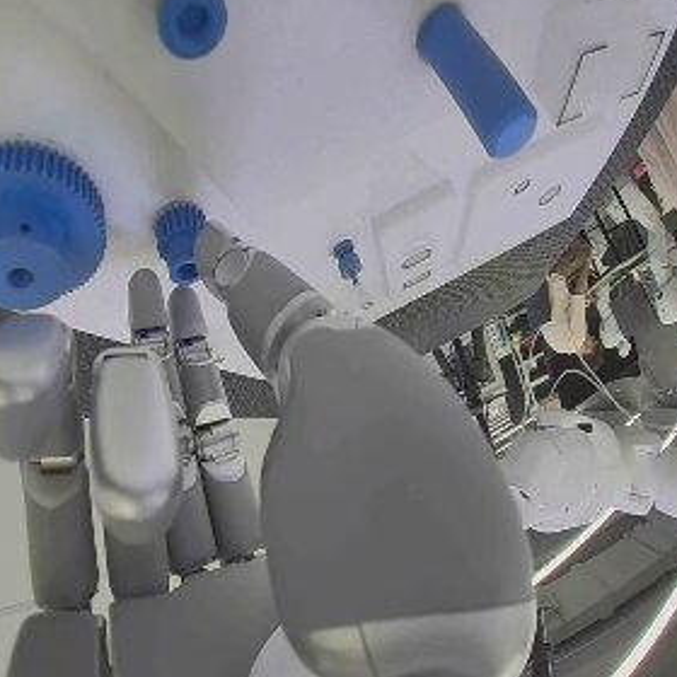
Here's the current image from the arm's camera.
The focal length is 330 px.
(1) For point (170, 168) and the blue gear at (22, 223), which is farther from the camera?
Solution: point (170, 168)
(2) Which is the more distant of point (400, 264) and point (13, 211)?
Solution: point (400, 264)
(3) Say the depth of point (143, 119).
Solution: 80 millimeters
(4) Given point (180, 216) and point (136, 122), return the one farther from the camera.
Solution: point (180, 216)
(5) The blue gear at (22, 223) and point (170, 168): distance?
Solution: 53 millimeters
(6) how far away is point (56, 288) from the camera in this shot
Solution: 85 millimeters
